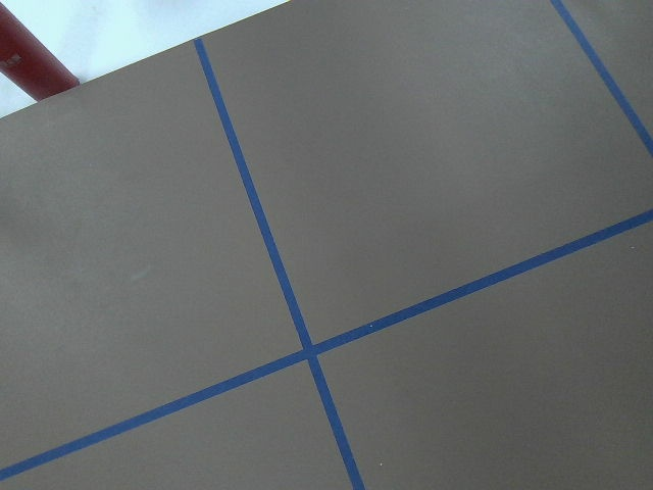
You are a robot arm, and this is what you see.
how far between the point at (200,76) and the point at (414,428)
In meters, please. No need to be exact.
0.45 meters
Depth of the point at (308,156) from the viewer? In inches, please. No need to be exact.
20 inches
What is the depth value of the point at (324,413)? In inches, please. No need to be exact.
18 inches
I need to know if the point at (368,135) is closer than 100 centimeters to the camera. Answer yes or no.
Yes
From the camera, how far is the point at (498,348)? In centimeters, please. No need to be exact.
45 centimeters
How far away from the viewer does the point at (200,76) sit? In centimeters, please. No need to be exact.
56 centimeters
